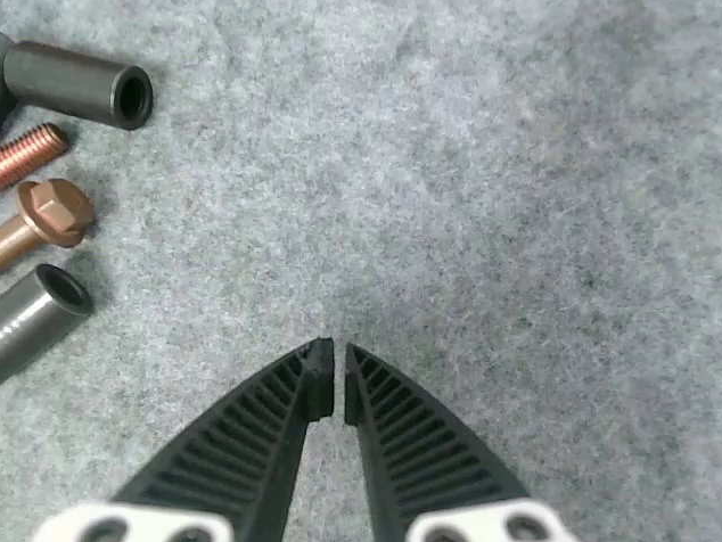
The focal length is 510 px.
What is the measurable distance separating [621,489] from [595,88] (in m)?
0.106

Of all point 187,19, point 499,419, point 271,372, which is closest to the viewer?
point 271,372

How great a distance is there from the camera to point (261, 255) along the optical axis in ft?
0.478

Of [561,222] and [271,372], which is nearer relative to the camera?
[271,372]

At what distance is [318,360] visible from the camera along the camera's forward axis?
0.118 metres

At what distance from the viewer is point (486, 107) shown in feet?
0.471

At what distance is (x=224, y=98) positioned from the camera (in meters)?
0.152

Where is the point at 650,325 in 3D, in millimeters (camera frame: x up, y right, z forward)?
(-14, 76, 133)

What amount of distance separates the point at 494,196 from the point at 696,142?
55 millimetres

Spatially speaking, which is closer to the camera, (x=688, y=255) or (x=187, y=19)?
(x=688, y=255)

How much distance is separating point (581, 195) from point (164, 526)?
123 millimetres

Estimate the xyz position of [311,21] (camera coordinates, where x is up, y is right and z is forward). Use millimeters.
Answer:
(73, -14, 152)

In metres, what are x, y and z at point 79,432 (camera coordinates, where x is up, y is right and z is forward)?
(-0.045, -0.079, 0.146)

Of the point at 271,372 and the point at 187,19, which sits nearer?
the point at 271,372

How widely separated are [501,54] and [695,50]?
5.3cm

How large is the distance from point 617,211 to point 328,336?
8.5cm

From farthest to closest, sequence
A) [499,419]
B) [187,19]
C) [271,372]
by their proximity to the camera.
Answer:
[187,19] → [499,419] → [271,372]

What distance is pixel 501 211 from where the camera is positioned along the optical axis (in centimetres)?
14.0

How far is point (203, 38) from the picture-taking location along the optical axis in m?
0.154

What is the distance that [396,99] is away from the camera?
0.481 ft

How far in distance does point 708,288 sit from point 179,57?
161 millimetres

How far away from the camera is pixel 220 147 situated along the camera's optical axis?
15.0 cm

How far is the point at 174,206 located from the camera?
150mm
